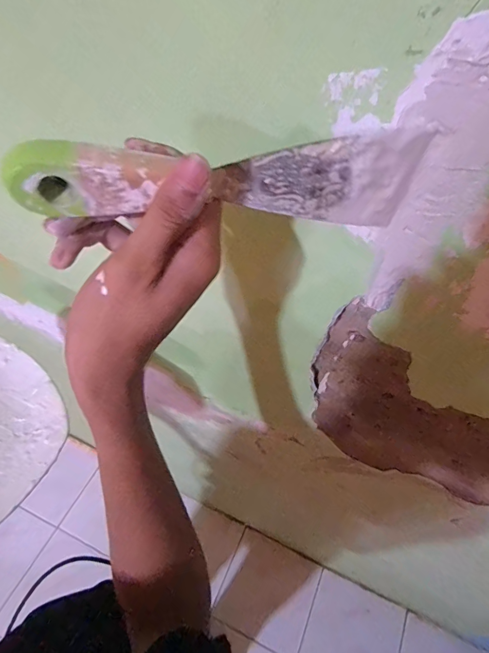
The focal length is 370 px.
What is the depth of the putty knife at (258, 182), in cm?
19.0
